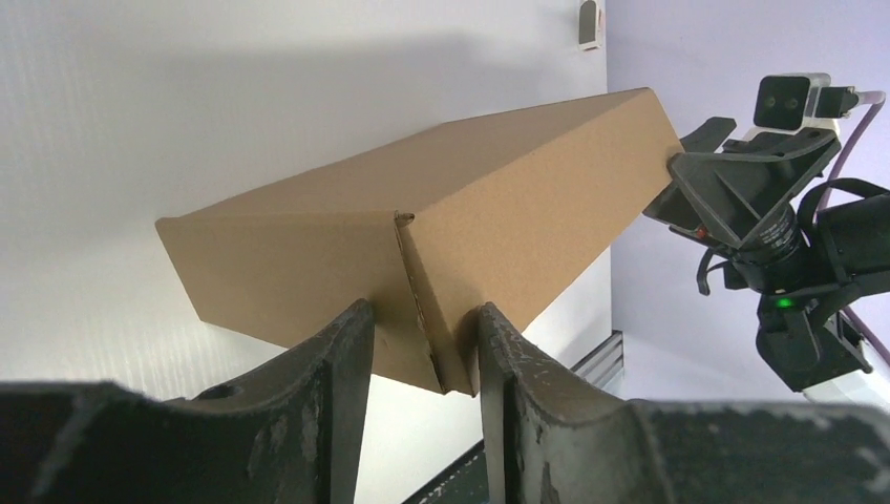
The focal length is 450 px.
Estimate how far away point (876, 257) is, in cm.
33.7
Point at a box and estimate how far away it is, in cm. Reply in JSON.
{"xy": [465, 217], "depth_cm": 15.3}
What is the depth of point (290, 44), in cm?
28.5
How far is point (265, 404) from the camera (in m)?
0.07
